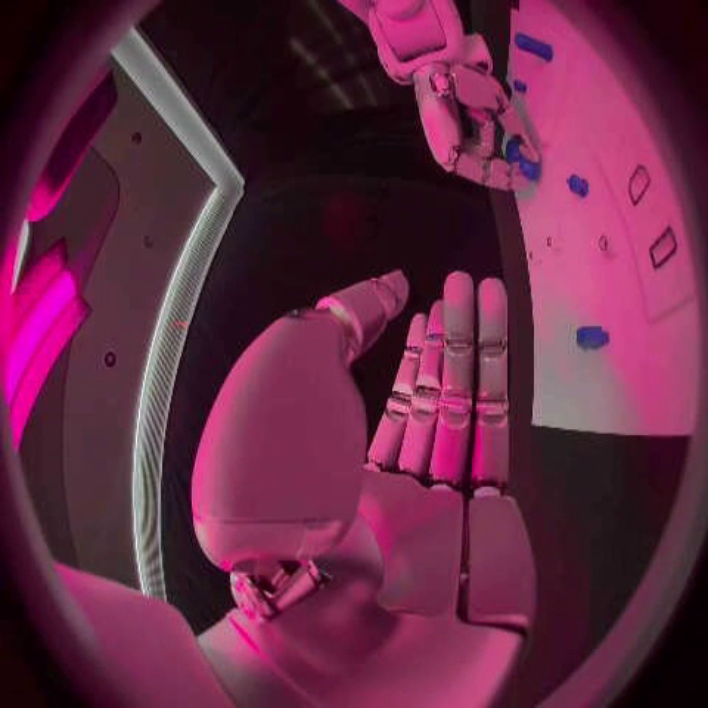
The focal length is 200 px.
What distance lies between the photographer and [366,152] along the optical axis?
0.858 metres

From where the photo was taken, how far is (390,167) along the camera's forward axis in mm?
791

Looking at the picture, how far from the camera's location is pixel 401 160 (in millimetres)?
773
